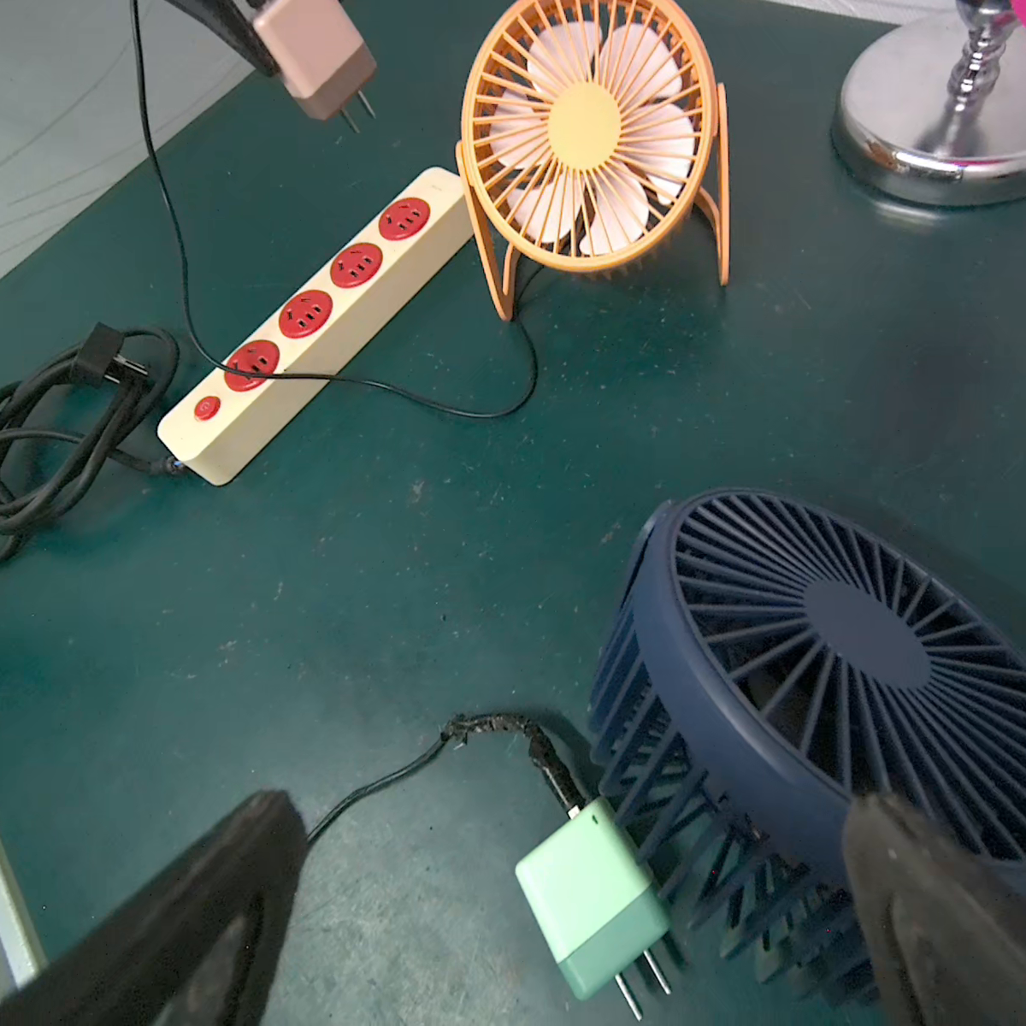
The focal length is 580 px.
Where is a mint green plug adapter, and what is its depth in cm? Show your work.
Pixel: (592, 895)
Opposite edges: (548, 945), (654, 888)
Size in the image = √((654 − 548)² + (945 − 888)²) = 120 px
Physical size ≈ 4.2 cm
Depth = focal length × physical size / size in the image = 580 × 4.2 / 120 = 20.3 cm
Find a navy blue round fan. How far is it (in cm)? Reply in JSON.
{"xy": [803, 678], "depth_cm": 16.4}
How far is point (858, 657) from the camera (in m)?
0.17
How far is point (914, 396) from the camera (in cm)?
30.1
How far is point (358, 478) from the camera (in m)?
0.35
